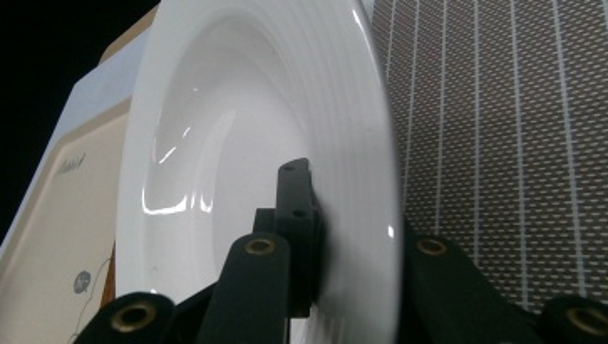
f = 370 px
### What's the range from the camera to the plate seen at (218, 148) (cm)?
19.5 centimetres or so.

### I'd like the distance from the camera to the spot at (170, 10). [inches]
6.9 inches.

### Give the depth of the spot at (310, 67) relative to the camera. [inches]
Roughly 3.4 inches from the viewpoint.

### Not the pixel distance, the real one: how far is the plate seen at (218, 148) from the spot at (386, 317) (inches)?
I'd say 5.9 inches.

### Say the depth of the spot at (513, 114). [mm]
About 124 millimetres from the camera.

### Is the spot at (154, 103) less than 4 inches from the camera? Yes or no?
No

